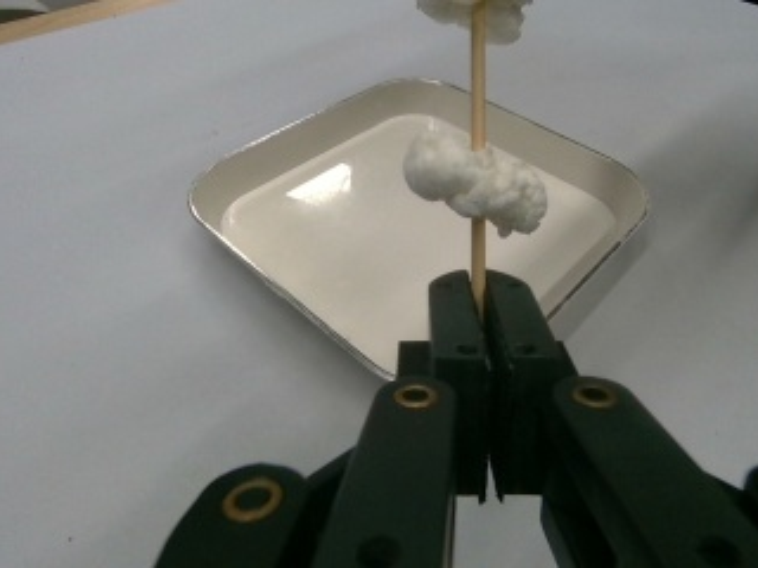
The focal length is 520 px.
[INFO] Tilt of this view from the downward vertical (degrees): 42
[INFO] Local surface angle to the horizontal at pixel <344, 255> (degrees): 1
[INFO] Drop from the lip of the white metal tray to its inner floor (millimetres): 15
